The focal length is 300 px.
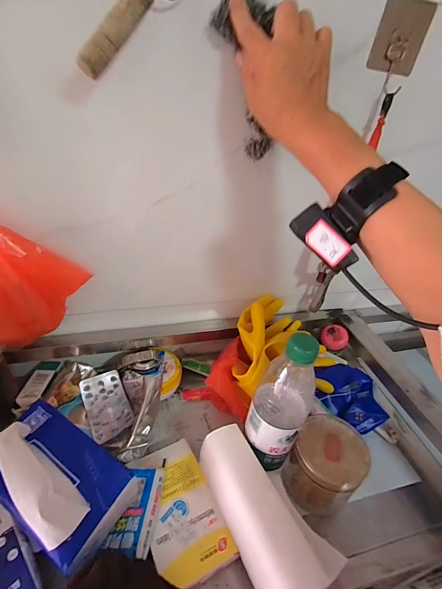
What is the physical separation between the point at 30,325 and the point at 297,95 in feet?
1.277

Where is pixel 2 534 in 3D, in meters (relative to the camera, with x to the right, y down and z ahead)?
(-0.221, 0.242, 0.302)

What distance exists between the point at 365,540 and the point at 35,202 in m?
0.558

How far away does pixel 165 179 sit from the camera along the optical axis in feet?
1.245

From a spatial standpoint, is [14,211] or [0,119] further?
[14,211]

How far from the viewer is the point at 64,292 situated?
39.9cm

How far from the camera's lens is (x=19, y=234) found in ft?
1.175

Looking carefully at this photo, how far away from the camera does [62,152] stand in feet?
1.086

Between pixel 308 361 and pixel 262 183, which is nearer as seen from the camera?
pixel 308 361

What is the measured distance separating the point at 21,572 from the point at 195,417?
0.246 metres

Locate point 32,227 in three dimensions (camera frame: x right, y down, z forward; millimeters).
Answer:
(-228, -80, 363)

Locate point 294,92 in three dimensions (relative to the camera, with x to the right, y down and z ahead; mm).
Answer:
(68, -187, 280)

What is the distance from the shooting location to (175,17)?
290mm

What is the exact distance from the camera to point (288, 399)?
31.9cm

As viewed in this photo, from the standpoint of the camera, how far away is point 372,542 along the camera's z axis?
36.0 cm

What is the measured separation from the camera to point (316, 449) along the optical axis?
1.157ft

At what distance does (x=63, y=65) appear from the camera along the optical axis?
0.289m

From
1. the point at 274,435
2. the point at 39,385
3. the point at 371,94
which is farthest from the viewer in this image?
the point at 39,385

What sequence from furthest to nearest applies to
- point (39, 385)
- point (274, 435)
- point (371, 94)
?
point (39, 385), point (371, 94), point (274, 435)

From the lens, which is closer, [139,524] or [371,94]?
[139,524]

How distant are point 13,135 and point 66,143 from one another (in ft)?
0.162

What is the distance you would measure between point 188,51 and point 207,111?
0.057 meters

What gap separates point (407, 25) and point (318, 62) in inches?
6.06
